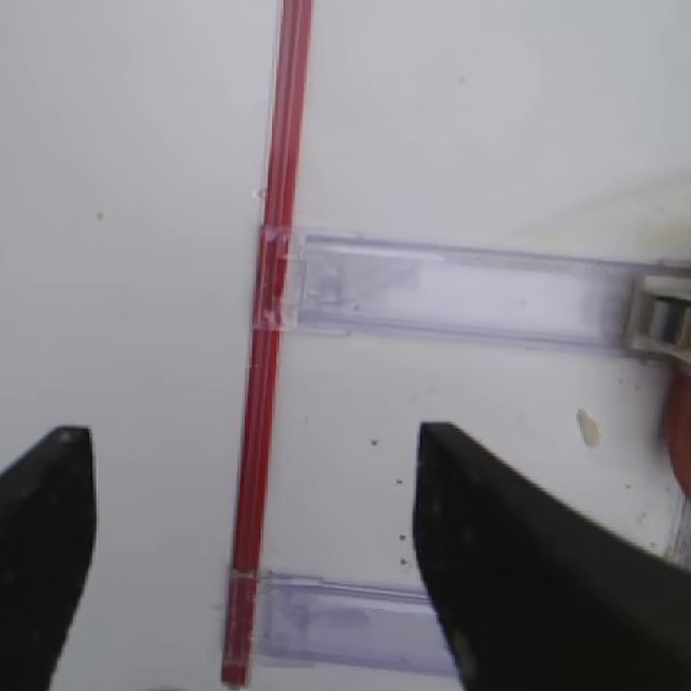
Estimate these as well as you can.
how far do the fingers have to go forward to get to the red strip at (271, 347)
140 millimetres
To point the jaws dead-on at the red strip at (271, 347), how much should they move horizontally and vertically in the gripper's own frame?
right by 8 millimetres; down by 39 millimetres
